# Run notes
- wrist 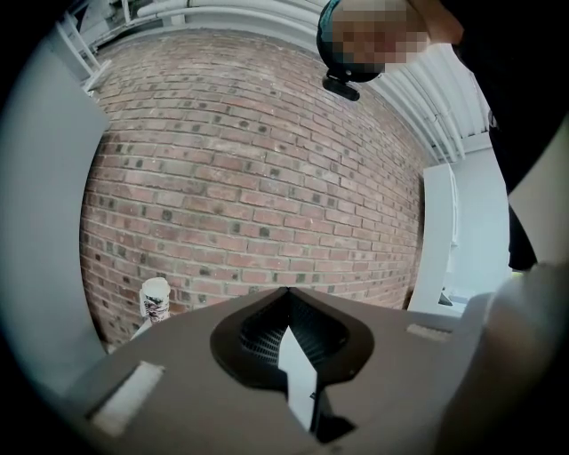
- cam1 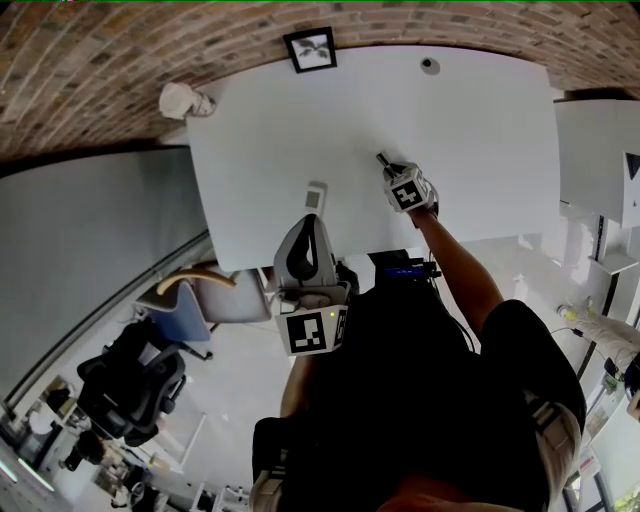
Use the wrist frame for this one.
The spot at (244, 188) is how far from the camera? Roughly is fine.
It's about 46 cm away.

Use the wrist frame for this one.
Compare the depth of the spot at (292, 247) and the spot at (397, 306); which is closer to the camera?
The nearer one is the spot at (292, 247).

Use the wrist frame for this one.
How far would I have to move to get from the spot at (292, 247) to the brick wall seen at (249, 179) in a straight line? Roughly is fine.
Close to 31 cm.

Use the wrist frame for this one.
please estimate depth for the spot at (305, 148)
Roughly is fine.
Roughly 53 cm from the viewpoint.

